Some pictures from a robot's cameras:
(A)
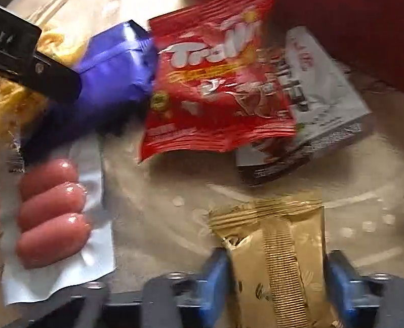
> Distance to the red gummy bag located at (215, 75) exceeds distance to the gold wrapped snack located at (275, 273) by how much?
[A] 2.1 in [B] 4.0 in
A
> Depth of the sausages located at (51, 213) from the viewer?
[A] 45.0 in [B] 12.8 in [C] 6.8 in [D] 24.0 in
C
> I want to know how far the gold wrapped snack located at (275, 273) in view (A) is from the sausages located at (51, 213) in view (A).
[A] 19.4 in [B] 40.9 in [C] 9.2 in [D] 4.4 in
D
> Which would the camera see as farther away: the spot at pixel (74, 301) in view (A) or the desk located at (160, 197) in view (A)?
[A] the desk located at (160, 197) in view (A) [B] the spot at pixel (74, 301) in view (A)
A
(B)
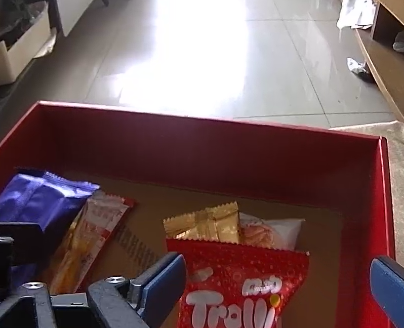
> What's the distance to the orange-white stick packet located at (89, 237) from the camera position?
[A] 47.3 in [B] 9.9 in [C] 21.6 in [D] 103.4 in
B
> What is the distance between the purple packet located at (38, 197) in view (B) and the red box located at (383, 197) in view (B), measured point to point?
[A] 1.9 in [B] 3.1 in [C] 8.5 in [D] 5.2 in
C
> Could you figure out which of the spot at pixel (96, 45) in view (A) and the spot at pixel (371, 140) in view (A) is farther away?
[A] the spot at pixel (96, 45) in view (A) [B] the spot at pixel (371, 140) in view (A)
A
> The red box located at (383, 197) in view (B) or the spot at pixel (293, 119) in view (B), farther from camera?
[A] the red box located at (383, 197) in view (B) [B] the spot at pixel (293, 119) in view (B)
B
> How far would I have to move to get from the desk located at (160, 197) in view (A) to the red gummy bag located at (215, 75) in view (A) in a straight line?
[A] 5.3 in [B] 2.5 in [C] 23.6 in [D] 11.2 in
B
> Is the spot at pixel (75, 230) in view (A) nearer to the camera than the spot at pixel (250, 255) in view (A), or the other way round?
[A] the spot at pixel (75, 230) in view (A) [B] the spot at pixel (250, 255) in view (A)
B
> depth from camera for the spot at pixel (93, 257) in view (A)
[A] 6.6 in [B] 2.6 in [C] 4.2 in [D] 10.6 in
A
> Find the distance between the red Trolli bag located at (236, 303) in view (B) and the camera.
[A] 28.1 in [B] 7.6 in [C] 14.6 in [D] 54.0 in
B
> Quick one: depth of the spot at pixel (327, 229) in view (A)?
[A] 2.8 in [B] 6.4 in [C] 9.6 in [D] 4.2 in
B
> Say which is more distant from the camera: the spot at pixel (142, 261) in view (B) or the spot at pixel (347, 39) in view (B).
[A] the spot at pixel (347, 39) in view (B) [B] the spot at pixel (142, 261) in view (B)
A
